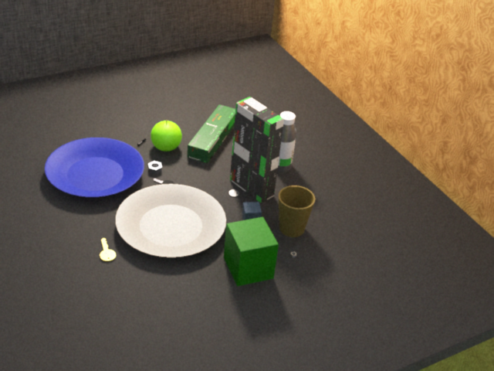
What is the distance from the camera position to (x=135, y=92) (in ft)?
5.947

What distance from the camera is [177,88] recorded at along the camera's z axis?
184.1 cm

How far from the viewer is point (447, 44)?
1.515 metres

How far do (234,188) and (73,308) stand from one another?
0.435m

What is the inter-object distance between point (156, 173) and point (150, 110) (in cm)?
24.2

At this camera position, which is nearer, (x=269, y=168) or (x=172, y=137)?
(x=269, y=168)

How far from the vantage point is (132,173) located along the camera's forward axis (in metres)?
1.550

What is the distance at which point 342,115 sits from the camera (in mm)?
1805

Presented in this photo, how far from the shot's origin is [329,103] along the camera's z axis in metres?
1.843

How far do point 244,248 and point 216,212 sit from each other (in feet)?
0.616

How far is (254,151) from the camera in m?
1.479

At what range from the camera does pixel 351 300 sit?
4.401 ft

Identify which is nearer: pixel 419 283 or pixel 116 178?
pixel 419 283

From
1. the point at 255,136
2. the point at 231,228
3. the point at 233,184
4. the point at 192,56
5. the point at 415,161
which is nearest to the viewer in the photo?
the point at 231,228

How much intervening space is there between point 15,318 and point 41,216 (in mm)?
254

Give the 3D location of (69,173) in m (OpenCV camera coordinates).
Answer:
(-0.361, -0.024, 1.548)

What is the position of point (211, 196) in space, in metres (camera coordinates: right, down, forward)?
(-0.069, 0.022, 1.501)
